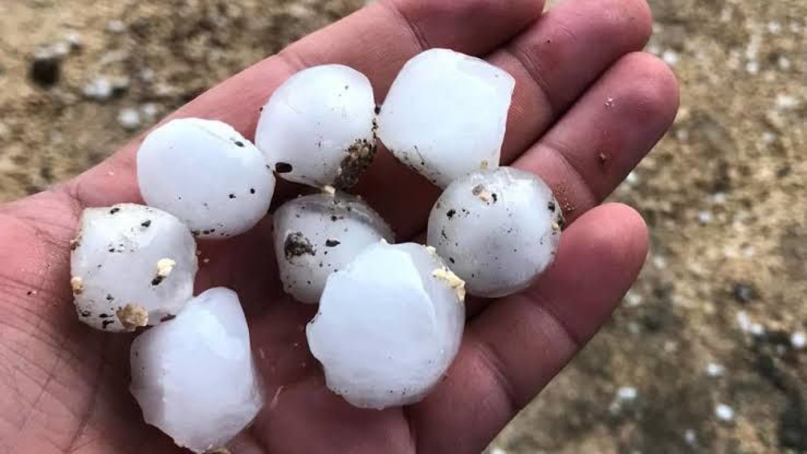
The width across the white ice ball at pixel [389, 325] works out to three centimetres.
